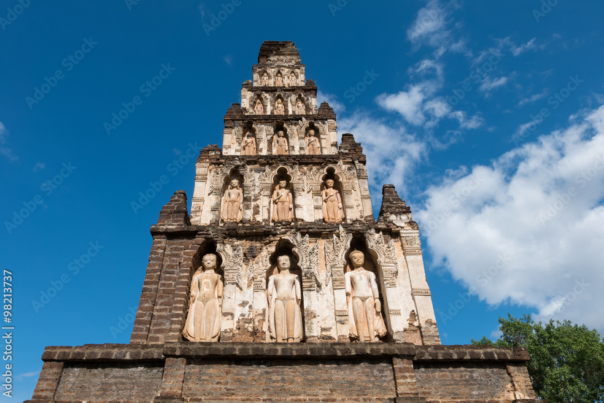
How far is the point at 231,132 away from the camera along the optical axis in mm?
13957

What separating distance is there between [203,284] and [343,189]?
5.18 metres

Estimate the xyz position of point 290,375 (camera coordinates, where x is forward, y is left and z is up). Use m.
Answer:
(8.07, 0.25, -3.66)

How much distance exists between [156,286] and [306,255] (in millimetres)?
3944

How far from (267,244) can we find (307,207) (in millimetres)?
1874

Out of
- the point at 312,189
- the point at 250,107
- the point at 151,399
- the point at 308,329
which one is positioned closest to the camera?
the point at 151,399

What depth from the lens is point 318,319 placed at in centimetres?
955

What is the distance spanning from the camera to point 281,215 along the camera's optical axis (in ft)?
38.7

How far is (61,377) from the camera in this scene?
8.11 m

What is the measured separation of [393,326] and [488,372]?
221cm

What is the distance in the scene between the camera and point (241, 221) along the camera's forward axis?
456 inches

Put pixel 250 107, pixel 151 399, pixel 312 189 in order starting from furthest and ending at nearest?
pixel 250 107 → pixel 312 189 → pixel 151 399

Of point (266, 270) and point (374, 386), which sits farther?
point (266, 270)

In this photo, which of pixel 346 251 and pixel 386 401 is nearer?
pixel 386 401

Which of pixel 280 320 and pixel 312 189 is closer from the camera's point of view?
pixel 280 320

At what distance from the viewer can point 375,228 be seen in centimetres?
1099

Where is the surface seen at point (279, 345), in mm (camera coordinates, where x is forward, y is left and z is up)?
(8267, 481, -3099)

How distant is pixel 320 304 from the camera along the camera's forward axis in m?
9.76

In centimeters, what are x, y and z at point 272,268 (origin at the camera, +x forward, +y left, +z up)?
(1071, 81, -188)

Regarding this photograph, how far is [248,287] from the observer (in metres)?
10.0

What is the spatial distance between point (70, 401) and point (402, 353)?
6961 millimetres

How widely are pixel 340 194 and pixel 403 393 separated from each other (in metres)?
6.20

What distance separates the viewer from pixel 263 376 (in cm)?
802
